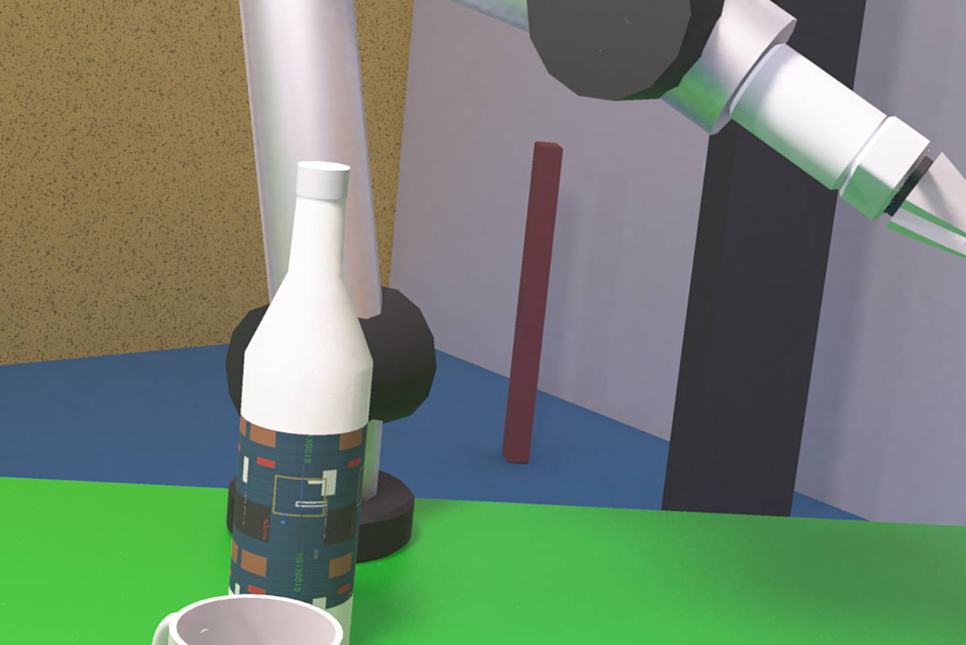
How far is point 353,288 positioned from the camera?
1.171m

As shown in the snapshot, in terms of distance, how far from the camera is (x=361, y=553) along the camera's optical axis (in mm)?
1179

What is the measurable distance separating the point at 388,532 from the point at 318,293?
0.280 metres

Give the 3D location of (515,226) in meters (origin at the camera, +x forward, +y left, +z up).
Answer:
(4.243, -0.083, 0.242)

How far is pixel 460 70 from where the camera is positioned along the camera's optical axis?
4.363m

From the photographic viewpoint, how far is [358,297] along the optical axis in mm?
1173

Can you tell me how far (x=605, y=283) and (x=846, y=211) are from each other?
0.731 meters

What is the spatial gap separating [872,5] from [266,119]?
2450 millimetres

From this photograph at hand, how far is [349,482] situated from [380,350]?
0.198 meters

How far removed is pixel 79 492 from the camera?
1.268 metres

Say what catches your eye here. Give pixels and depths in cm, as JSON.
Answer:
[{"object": "bottle", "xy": [305, 419], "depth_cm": 96.4}]

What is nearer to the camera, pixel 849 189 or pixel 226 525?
pixel 849 189

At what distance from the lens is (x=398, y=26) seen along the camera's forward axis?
4.475 m

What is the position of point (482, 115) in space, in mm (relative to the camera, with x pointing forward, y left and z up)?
(4310, 1, 532)

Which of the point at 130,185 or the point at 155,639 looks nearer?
the point at 155,639

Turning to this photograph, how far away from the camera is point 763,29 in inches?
36.12

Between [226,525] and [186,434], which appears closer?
[226,525]

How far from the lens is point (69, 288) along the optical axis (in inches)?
158.58
